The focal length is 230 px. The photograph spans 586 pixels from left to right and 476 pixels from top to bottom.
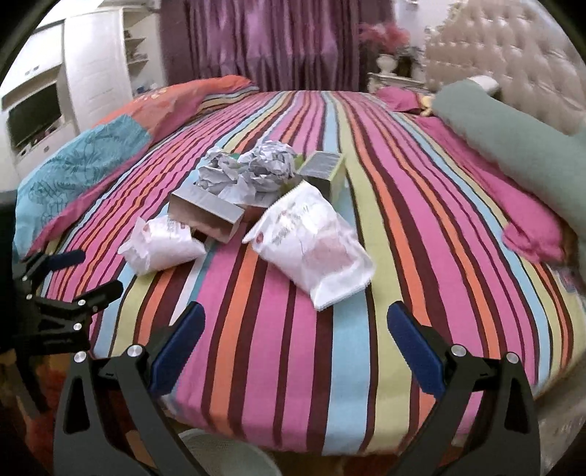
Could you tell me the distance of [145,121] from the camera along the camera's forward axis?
55.2 cm

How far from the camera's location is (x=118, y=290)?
14.2 cm

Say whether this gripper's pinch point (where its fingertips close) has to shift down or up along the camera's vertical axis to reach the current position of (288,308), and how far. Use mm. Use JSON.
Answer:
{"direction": "down", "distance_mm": 25}

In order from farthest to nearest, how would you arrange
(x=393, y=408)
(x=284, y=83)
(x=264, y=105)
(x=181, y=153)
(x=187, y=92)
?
(x=284, y=83) → (x=264, y=105) → (x=187, y=92) → (x=181, y=153) → (x=393, y=408)

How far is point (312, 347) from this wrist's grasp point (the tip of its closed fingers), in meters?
0.067

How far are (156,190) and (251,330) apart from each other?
35.4 centimetres

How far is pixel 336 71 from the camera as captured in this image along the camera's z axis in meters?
2.070

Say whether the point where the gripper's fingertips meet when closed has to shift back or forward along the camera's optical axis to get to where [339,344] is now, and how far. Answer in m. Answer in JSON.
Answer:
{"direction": "forward", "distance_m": 0.040}

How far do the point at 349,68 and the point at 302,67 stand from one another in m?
0.560

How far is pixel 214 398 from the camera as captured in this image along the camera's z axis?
14.3 centimetres

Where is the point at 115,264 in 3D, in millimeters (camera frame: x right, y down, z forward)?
(-259, 34, 242)

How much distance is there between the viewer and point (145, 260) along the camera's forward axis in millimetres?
210

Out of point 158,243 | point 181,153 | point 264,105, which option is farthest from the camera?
point 264,105

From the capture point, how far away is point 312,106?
800 mm

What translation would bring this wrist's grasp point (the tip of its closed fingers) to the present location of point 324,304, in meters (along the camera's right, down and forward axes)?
(0.022, 0.017, 0.052)

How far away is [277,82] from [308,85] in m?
0.379

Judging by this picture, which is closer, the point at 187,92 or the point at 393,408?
the point at 393,408

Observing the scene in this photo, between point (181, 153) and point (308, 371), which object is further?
point (181, 153)

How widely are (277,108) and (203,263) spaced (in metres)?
0.774

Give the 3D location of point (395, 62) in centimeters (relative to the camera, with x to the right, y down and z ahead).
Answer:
(86.2, -156.2, 136.3)

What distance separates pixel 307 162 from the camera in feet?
0.921

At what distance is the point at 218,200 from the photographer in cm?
24.7

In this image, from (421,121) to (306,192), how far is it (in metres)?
0.732

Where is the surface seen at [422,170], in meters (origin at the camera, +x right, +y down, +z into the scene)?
(0.250, -0.140, 0.384)

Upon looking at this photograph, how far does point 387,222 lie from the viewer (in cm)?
27.4

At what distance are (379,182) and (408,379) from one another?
0.963 ft
